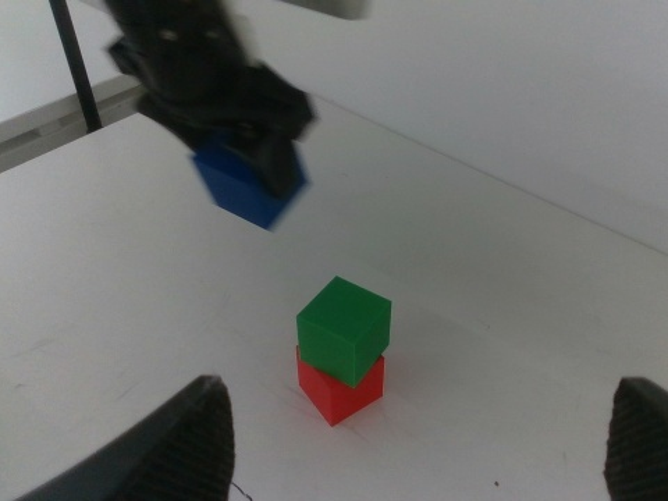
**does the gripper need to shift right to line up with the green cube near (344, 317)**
no

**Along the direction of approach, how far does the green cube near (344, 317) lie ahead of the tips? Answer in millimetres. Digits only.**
303

